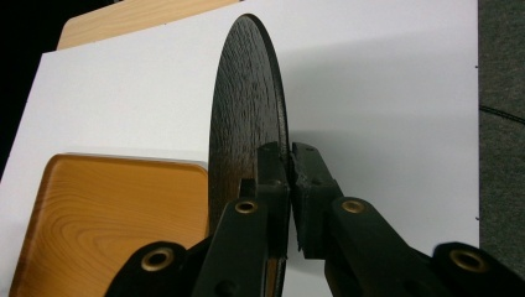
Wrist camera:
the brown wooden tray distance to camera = 0.407 metres
